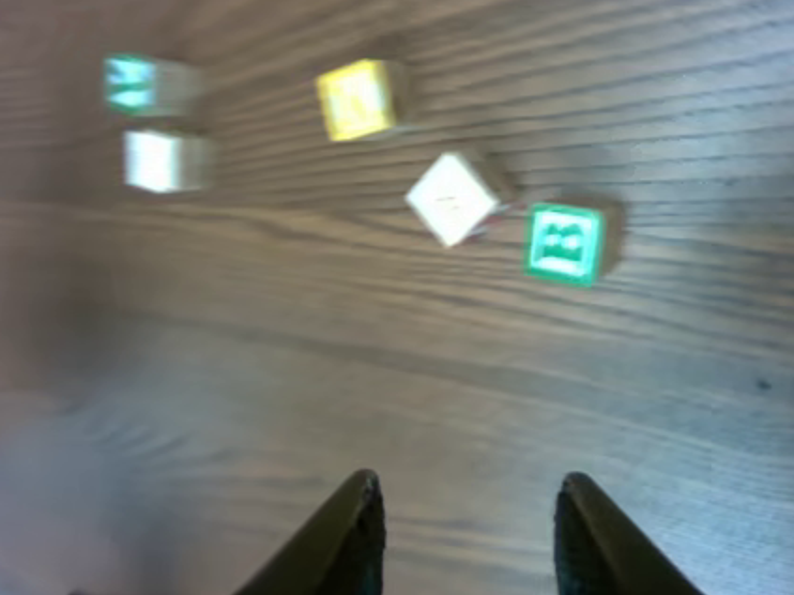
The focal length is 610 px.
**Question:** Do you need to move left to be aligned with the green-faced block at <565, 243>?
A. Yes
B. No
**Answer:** B. No

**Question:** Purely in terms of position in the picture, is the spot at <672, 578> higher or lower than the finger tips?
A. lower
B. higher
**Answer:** A. lower

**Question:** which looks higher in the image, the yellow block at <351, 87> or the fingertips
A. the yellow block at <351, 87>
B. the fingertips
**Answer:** A. the yellow block at <351, 87>

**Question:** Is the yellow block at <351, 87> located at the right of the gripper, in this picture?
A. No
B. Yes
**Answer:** A. No

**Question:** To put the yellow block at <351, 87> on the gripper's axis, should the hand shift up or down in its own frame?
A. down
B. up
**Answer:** B. up

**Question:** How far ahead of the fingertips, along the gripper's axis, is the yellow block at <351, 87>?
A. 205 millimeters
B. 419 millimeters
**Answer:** A. 205 millimeters

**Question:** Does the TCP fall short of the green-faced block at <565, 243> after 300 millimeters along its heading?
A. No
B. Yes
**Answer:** A. No

